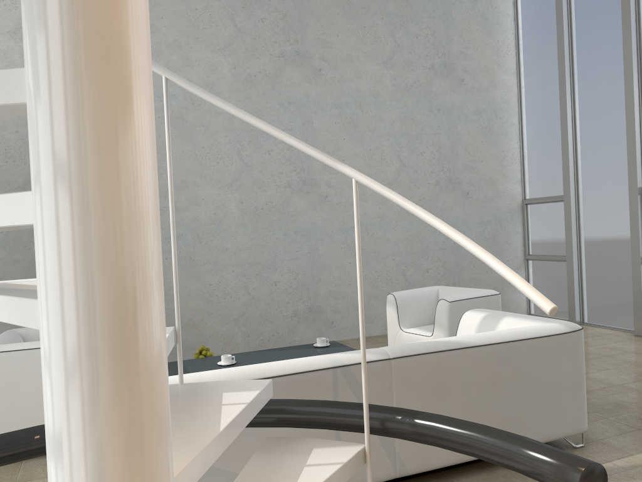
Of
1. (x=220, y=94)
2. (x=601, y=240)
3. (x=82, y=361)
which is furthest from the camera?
(x=601, y=240)

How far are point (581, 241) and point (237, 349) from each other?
4.38 m

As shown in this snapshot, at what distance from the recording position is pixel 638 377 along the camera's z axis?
14.8ft

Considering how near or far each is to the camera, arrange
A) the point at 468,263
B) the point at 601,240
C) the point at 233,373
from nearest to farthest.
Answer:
the point at 233,373 → the point at 601,240 → the point at 468,263

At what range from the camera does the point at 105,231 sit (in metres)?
0.86

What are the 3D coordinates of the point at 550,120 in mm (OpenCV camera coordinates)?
(2992, -1576, 7259)

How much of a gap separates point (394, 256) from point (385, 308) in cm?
66

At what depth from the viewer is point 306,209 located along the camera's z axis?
21.4 feet

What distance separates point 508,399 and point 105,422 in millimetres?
2543

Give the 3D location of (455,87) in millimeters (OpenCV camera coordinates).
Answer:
(1771, -2019, 7324)

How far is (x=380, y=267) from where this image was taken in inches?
271

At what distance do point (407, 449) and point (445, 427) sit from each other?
1.09 meters

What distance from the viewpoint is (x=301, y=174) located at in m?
6.49

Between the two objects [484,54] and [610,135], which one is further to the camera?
[484,54]

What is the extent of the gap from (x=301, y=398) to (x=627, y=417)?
7.93ft

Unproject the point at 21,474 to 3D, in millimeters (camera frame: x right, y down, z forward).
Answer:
(-1725, 1339, 3196)

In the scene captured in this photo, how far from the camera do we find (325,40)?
662 centimetres

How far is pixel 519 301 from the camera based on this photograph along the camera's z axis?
7714 millimetres

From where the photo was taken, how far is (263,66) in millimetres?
6321

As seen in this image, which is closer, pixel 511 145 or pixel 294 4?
pixel 294 4

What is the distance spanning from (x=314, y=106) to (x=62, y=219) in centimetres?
593

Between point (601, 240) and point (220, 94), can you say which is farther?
point (601, 240)

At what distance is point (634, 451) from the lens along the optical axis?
3.10m
